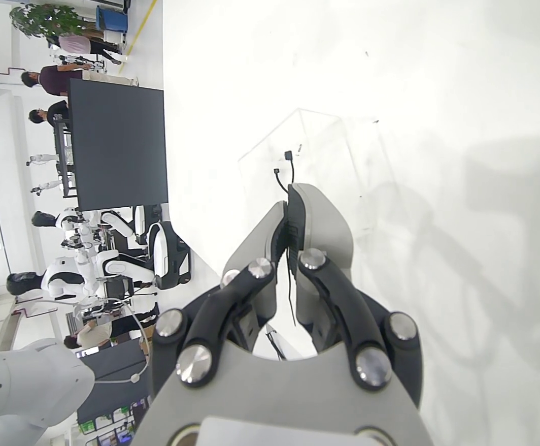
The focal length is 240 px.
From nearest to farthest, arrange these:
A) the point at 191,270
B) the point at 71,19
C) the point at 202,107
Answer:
the point at 202,107 → the point at 191,270 → the point at 71,19

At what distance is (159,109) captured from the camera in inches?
57.24

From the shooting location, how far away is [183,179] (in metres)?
0.49

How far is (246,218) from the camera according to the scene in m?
0.31

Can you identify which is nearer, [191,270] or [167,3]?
[167,3]

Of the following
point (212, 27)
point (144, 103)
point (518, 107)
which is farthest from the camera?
point (144, 103)

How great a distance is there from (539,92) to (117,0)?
6555 millimetres

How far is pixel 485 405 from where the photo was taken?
13.0 cm

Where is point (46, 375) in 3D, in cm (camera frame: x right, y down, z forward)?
(-33.2, 22.8, 36.4)

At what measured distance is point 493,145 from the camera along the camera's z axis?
0.11 meters

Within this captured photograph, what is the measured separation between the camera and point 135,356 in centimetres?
487.1

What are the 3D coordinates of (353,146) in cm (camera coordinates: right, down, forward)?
(6.4, -5.7, 17.2)

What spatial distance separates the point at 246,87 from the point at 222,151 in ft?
0.32

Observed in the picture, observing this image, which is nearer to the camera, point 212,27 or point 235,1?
point 235,1

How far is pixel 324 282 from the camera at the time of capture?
7.8cm

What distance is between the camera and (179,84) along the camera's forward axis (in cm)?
45.2

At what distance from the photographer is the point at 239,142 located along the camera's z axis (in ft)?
0.99

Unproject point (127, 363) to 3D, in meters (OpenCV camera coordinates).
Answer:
(-2.629, 2.625, 4.716)

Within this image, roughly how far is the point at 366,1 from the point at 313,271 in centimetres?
18.6

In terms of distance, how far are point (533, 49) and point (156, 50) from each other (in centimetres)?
397.1

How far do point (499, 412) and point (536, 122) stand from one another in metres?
0.15

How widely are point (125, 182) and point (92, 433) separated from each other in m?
4.87

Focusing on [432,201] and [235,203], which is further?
[235,203]
